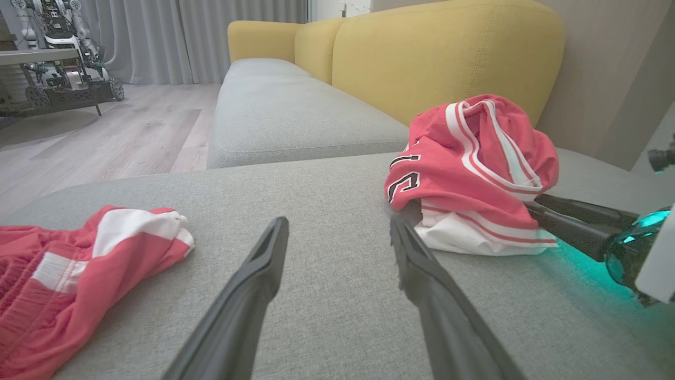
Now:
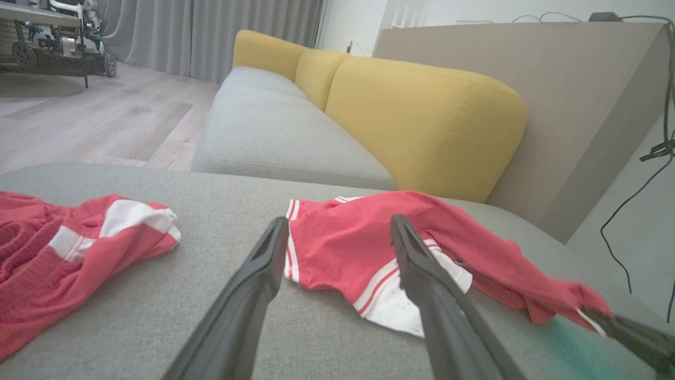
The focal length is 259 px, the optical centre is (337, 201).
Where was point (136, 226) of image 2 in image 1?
[133, 236]
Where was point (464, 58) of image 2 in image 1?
out of view
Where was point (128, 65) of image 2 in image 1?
[134, 86]
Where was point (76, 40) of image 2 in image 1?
[80, 72]
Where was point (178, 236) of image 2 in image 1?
[190, 240]
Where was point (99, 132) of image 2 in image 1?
[119, 155]
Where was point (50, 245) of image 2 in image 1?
[35, 277]
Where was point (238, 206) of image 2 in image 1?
[255, 195]
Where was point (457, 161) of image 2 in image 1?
hidden
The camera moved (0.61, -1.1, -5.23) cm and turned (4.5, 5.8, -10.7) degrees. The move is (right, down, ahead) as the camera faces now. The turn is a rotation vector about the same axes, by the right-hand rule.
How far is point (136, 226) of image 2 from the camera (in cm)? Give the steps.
Match in image 1: (133, 236)
Lens distortion: small
With the camera's turn undone = (133, 236) rotated by (-4.5, -5.8, 10.7) degrees = (79, 216)
Disparity in x = 79 - 136 = -57 px
Pixels from centre = 79 - 337 = -258 px
Depth = (focal length · move right - pixels from centre · move ahead) / disparity = (259 · 0.61 - (-258) · (-5.23)) / (-57) = (157.99 - 1349.34) / (-57) = -1191.35 / (-57) = 20.9 cm
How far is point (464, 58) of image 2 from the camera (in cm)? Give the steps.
Match in image 1: out of view, so can't triangulate
Depth ≈ 103.0 cm
